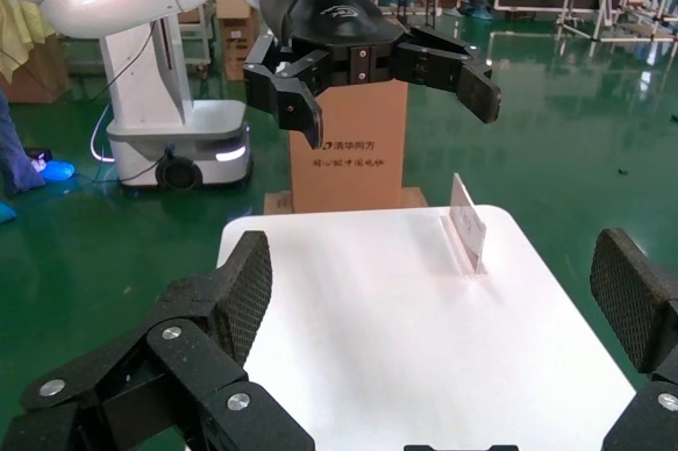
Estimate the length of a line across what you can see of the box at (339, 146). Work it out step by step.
Real span: about 36.6 cm
Edges: (290, 149), (404, 143)
Span in the image = sqrt((404 - 290)^2 + (149 - 143)^2) = 114 px
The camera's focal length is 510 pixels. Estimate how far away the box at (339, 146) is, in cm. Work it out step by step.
Depth = focal length * real span / span in the image = 510 * 36.6 / 114 = 163.7 cm
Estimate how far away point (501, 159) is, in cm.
298.0
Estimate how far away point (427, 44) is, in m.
0.337
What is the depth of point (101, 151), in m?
2.906
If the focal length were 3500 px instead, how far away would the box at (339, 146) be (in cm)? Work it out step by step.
Depth = focal length * real span / span in the image = 3500 * 36.6 / 114 = 1123.7 cm
